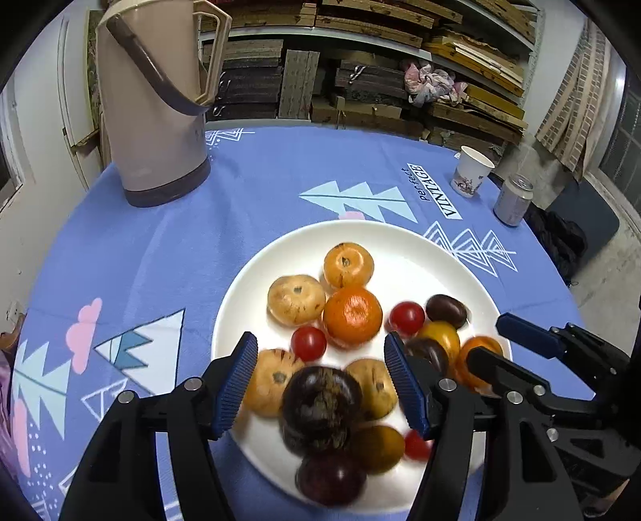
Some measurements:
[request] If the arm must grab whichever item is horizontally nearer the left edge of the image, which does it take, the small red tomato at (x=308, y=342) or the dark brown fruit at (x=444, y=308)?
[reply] the small red tomato
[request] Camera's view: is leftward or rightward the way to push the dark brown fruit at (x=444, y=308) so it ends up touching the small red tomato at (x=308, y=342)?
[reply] leftward
